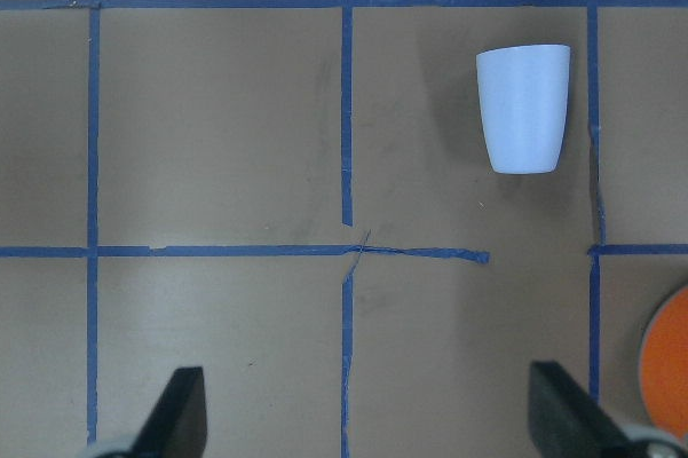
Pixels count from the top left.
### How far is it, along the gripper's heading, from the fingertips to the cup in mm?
303 mm.

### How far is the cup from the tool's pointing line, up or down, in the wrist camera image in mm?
92 mm up.

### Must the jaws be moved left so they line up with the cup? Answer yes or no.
No.

